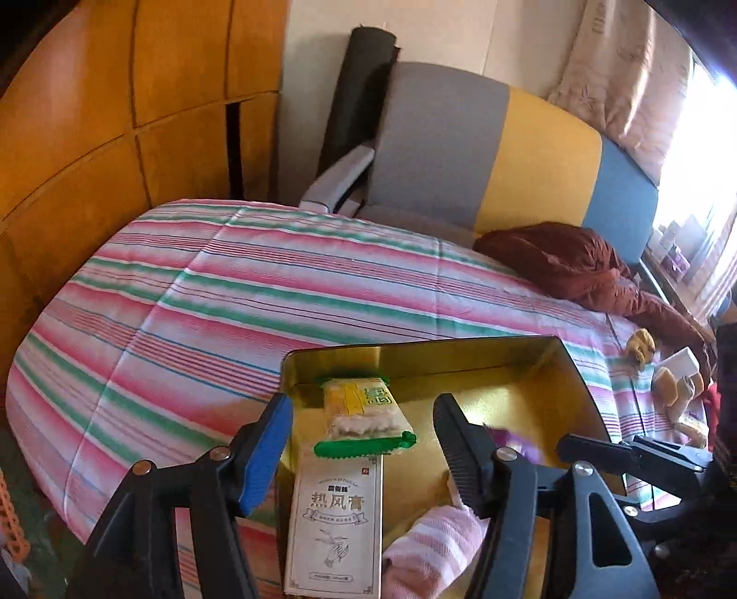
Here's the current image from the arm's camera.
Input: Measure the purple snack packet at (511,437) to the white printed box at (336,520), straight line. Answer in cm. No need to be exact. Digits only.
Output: 16
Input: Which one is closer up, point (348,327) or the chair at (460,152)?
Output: point (348,327)
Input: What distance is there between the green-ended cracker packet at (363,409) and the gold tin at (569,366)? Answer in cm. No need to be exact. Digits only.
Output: 21
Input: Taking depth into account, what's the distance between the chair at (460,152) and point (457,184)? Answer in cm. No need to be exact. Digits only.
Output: 11
